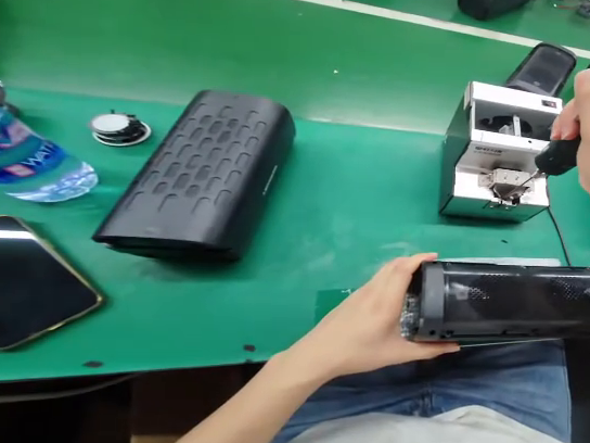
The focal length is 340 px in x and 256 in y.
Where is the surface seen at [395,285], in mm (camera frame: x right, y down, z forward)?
(87, 82, 330)

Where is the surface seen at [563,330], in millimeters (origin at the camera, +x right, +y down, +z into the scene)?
(242, 150, 273)

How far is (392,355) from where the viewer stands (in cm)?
32.4

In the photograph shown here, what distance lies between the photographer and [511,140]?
0.30 meters

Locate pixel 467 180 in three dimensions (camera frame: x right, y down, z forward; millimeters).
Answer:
(186, -62, 368)

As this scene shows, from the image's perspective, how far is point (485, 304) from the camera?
0.947ft

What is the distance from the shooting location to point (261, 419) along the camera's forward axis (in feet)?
1.08

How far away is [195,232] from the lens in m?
0.37

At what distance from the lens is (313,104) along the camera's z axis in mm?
588

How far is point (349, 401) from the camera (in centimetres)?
48.6

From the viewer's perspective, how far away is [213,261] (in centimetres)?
44.5

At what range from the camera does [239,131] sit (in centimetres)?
41.0
